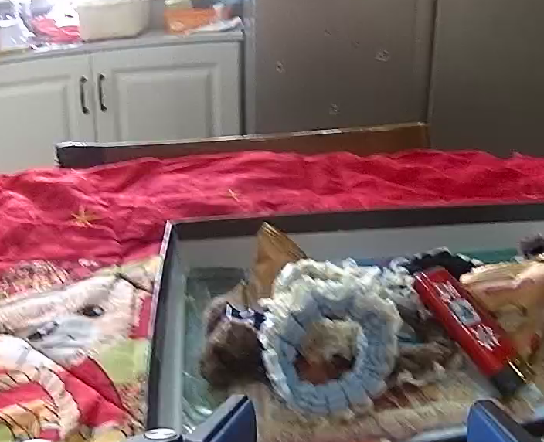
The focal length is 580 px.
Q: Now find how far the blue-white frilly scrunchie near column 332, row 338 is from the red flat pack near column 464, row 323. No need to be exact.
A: A string stretched from the red flat pack near column 464, row 323 to the blue-white frilly scrunchie near column 332, row 338 would measure 7 cm.
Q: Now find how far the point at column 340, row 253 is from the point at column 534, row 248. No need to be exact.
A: A string stretched from the point at column 534, row 248 to the point at column 340, row 253 would measure 13 cm.
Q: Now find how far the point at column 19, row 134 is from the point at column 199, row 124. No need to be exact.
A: A string stretched from the point at column 199, row 124 to the point at column 19, row 134 would measure 58 cm.
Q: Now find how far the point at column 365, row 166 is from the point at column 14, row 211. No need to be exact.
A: A string stretched from the point at column 14, row 211 to the point at column 365, row 166 would measure 34 cm.
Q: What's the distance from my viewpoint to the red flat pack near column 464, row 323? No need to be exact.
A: Looking through the camera, the red flat pack near column 464, row 323 is about 28 cm away.
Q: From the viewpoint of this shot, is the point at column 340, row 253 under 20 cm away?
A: Nope.
